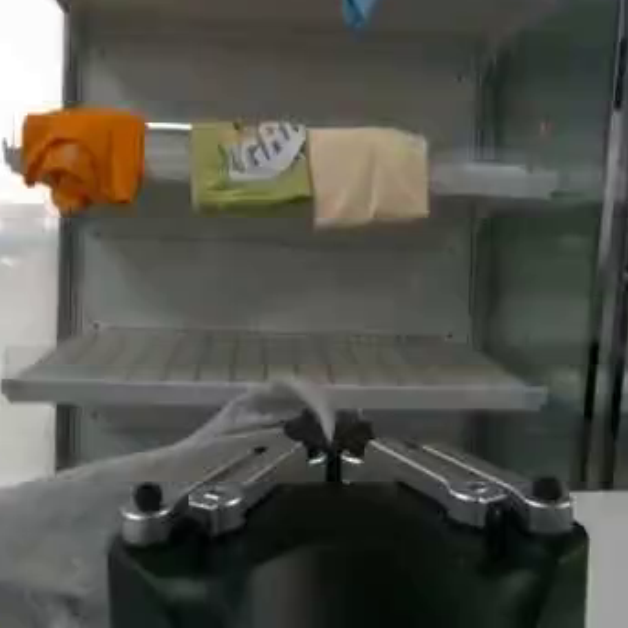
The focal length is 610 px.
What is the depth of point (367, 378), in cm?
105.8
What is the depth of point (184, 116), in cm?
134.1
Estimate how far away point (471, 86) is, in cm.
137.4
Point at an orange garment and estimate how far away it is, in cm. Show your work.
Position in the image: (79, 141)
Edge pixels: (22, 161), (143, 161)
Size in pixels = 143 − 22 = 121 px
Real size ≈ 18.4 cm
Distance = focal length × real size ÷ size in pixels = 610 × 18.4 ÷ 121 = 92.8 cm
